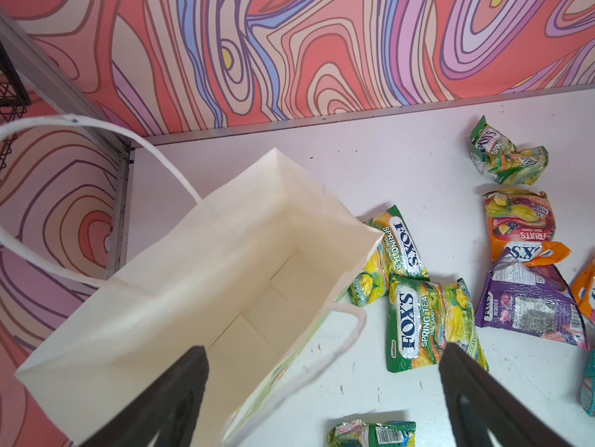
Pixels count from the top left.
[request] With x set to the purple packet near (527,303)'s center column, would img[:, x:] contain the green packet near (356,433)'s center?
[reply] no
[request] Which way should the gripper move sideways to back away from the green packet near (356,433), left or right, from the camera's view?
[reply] left
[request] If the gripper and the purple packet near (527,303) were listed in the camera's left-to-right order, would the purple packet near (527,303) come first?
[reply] no
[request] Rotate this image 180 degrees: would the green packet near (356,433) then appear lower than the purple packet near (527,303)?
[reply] no
